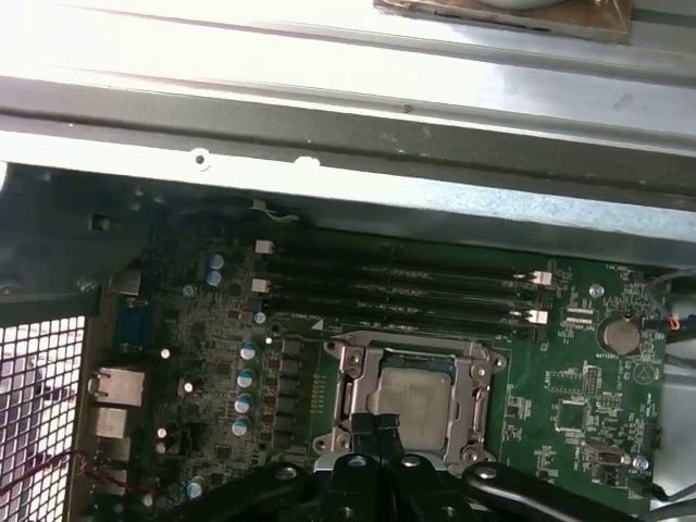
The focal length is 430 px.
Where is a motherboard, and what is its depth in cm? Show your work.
Pixel: (269, 331)
Edges: (132, 368), (661, 368)
Size in pixels = 661 - 132 = 529 px
True size ≈ 28.9 cm
Depth = focal length × true size / size in pixels = 430 × 28.9 / 529 = 23.5 cm
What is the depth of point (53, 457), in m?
0.188
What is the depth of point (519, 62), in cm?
27.1
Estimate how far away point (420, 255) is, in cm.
24.1
